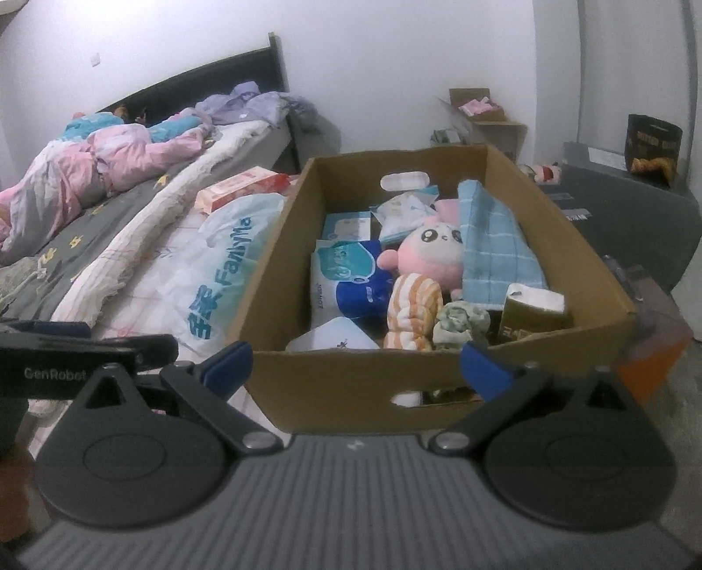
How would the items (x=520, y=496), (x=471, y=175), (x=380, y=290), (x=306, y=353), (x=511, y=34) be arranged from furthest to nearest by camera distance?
(x=511, y=34) → (x=471, y=175) → (x=380, y=290) → (x=306, y=353) → (x=520, y=496)

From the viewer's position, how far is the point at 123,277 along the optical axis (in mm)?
455

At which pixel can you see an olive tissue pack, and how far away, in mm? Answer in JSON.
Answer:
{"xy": [527, 318], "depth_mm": 251}

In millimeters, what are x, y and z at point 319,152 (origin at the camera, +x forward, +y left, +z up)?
(2082, 252, 778)

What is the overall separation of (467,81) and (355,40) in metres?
0.746

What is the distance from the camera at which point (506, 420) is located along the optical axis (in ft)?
0.203

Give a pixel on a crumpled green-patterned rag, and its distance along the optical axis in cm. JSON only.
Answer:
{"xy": [460, 322], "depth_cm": 25.3}

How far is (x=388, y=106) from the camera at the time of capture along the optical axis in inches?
73.99

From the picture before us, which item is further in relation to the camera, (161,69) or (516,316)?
(161,69)

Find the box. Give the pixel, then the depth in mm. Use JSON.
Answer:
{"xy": [352, 381], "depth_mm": 198}

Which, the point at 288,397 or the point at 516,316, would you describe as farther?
the point at 516,316

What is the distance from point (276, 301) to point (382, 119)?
1.942m

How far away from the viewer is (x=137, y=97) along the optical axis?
168.0cm

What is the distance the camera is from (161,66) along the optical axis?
64.46 inches

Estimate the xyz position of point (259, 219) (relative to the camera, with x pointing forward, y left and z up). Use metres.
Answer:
(0.349, 0.108, 0.054)

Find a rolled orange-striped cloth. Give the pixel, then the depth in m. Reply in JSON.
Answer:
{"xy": [414, 311], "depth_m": 0.275}

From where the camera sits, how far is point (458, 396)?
8.60 inches

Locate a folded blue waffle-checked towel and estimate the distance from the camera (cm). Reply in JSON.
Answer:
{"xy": [495, 246], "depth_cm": 31.8}

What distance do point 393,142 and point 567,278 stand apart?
6.403ft

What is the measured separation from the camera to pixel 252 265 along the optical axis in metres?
0.313

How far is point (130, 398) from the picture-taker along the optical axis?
0.060m

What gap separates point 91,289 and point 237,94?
5.582 ft
